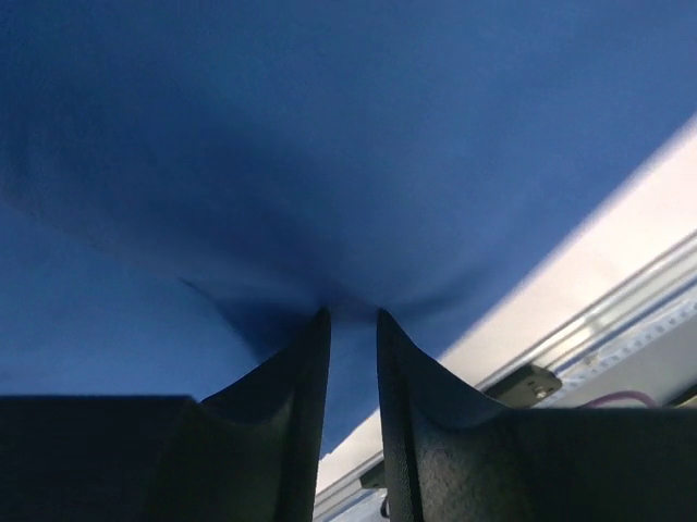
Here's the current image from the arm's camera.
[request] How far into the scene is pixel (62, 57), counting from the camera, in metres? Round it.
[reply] ~0.09 m.
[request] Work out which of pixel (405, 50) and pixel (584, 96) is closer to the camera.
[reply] Pixel (405, 50).
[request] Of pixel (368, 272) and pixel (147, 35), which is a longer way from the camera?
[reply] Pixel (368, 272).
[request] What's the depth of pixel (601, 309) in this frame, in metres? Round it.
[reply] ~0.30 m.
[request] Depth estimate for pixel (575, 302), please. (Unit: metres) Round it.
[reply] ~0.28 m.
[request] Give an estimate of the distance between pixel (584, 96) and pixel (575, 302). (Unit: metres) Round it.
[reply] ~0.18 m.
